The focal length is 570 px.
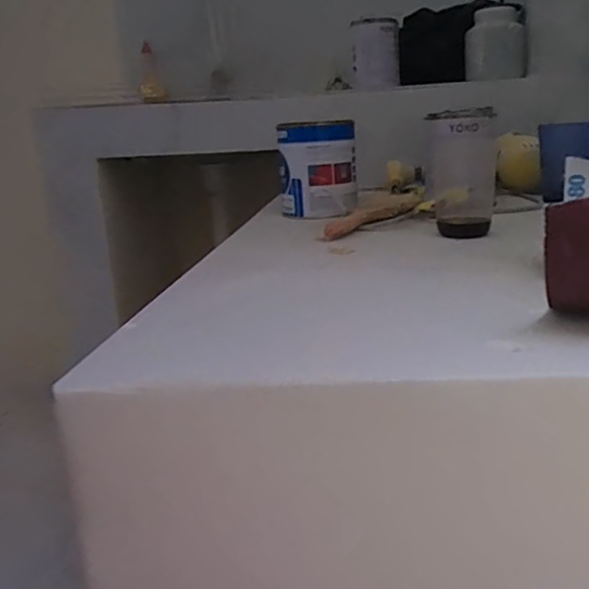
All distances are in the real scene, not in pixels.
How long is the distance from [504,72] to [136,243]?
80.8cm

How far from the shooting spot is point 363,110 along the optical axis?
97.4 cm

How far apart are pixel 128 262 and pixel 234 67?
586 millimetres

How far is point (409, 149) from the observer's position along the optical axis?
0.991 meters

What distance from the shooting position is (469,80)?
1038 mm

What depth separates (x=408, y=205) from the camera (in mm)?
687

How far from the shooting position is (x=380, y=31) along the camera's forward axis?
1.027 metres

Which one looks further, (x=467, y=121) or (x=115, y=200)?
(x=115, y=200)

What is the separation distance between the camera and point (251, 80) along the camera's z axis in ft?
4.915

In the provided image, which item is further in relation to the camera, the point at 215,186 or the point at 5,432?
the point at 5,432

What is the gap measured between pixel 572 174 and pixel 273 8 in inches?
49.44

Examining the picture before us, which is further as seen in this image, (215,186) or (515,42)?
(215,186)

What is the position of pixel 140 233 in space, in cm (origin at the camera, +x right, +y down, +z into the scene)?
(-31.8, -12.9, 119.0)

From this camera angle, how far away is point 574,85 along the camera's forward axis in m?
0.851

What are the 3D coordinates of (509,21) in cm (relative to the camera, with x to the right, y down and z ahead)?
(38.5, -48.9, 96.8)

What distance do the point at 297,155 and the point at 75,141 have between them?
1.687 ft

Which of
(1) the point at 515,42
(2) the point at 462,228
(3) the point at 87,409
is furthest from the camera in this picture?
(1) the point at 515,42

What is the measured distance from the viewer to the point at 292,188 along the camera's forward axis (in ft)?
2.406

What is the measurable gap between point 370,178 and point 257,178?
0.295 m

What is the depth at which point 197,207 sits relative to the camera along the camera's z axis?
3.942ft

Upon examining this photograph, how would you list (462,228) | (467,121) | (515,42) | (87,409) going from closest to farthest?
(87,409) → (462,228) → (467,121) → (515,42)

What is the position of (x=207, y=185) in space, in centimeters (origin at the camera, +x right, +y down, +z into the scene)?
(-17.9, -22.6, 117.3)

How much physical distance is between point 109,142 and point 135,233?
0.630ft
